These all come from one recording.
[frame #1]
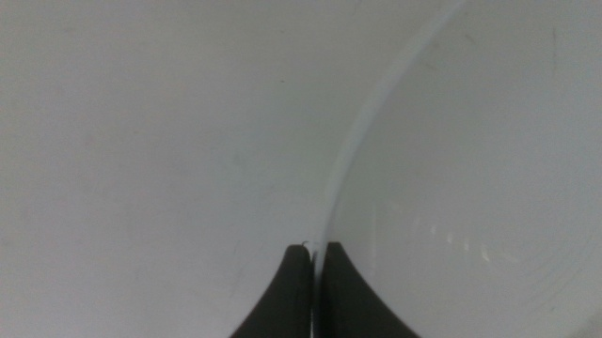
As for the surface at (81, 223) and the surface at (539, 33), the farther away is the surface at (81, 223).
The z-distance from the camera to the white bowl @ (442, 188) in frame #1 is 0.152 m.
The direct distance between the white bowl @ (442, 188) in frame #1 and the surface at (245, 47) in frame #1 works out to 0.089 m.
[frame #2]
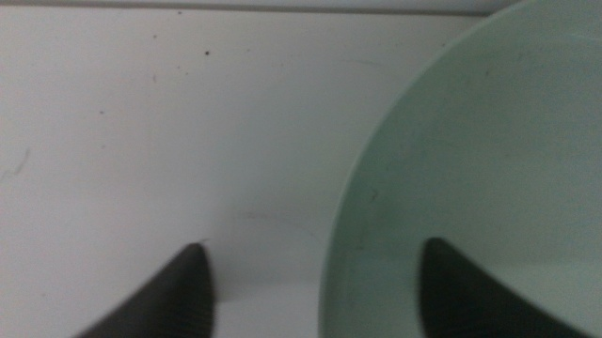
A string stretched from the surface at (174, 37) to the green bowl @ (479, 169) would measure 0.109 m.
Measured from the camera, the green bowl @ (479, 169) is 0.141 m away.
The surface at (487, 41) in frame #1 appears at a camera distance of 0.142 m.
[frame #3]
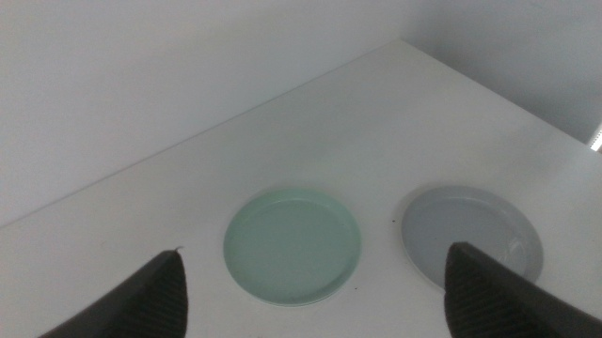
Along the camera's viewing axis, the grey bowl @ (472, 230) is 0.602 m out.
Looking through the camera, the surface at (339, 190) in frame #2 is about 0.137 m away.
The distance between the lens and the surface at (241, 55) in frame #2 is 0.140 m.
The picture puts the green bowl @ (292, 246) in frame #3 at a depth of 0.589 m.
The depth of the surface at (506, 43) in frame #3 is 0.902 m.
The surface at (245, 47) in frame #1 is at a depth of 0.160 m.
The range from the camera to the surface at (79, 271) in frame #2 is 0.129 m.
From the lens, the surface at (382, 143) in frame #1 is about 0.151 m away.
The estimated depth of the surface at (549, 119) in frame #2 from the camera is 0.145 m.
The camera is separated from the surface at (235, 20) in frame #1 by 0.157 m.
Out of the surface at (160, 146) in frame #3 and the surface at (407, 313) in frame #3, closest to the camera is the surface at (407, 313) in frame #3.
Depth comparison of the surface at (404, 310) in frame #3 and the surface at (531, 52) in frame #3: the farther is the surface at (531, 52) in frame #3.
